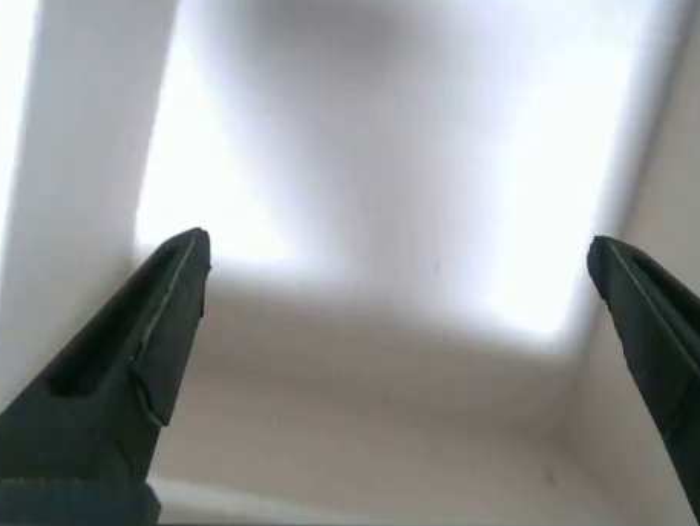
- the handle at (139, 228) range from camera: not found
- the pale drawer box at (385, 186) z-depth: 34.2 cm
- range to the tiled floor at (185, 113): not visible
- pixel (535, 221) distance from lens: 34.4 cm
